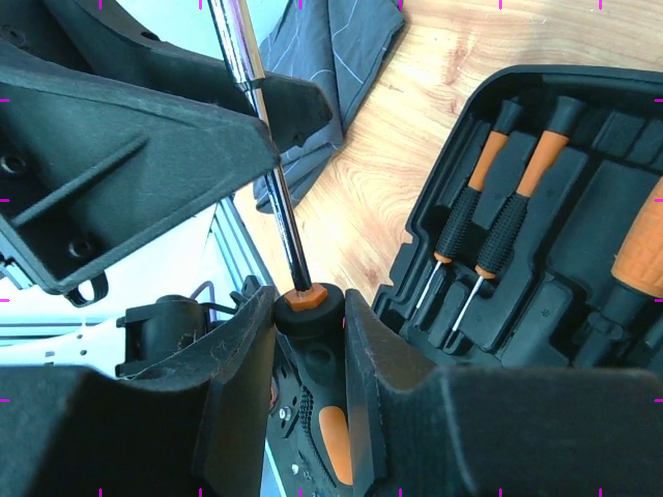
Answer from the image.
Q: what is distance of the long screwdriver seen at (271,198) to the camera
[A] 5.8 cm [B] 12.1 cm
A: [B]
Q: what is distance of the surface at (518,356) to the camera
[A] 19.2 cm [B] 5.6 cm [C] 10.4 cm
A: [A]
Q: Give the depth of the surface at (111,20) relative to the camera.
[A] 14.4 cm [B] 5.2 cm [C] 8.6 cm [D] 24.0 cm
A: [A]
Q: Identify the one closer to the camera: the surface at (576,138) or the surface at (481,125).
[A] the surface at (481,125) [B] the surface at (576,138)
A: [B]
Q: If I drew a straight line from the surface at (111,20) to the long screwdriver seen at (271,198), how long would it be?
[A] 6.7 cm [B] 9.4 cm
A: [B]
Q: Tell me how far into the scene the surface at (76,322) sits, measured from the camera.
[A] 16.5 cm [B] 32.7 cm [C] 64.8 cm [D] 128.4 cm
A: [C]
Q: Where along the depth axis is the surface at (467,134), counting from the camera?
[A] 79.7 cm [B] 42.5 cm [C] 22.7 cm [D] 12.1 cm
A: [C]
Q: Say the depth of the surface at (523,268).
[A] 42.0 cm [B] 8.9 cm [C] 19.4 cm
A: [C]
